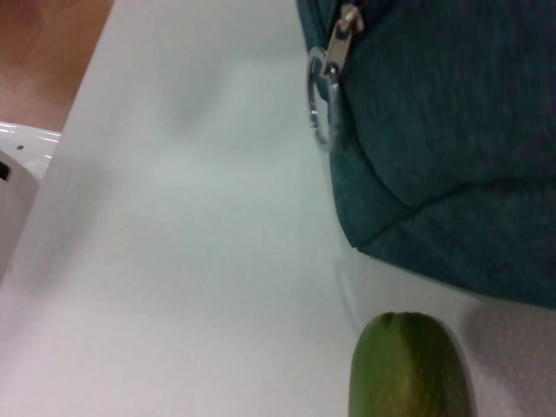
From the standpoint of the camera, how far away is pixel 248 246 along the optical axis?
232 millimetres

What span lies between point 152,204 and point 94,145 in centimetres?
4.1

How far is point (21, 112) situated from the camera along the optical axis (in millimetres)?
1110

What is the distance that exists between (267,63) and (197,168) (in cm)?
6.3

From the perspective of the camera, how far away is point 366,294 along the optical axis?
22.4cm

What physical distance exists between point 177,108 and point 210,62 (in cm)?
2.9

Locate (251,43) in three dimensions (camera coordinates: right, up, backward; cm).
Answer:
(-1.6, 8.3, -26.1)

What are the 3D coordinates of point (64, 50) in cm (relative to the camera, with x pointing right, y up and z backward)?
(-47.3, 34.4, -114.7)

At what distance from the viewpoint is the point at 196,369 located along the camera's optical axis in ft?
0.713

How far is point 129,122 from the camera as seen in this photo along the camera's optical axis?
0.822 feet

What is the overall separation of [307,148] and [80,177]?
10.5 centimetres

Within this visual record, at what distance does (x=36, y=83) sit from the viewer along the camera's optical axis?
1128 millimetres

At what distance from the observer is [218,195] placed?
239 millimetres

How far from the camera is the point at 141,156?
0.804 ft

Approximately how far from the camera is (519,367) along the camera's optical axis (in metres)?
0.213

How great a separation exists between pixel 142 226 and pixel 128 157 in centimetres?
3.4

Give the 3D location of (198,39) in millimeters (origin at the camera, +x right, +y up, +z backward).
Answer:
(-42, 85, -263)

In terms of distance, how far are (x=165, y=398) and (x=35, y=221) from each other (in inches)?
3.84
